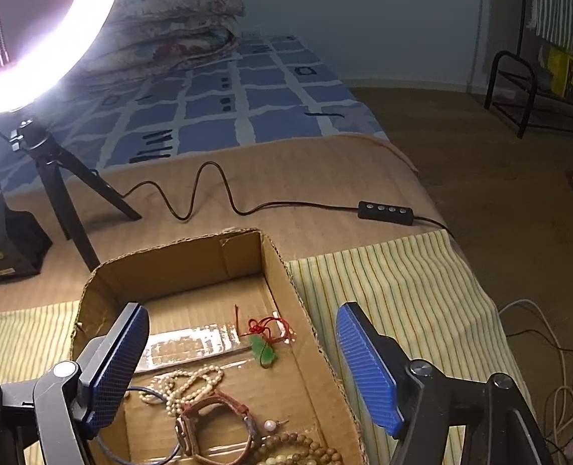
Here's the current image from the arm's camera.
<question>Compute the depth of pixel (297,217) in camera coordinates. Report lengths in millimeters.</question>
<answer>368 millimeters</answer>
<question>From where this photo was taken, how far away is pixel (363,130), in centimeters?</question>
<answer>53.3 centimeters</answer>
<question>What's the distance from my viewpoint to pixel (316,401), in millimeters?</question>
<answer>209 millimeters</answer>
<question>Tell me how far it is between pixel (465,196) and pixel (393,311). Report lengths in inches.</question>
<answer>32.4 inches</answer>
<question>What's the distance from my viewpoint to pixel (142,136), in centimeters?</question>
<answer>56.6 centimeters</answer>
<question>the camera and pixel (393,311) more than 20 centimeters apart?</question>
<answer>yes</answer>
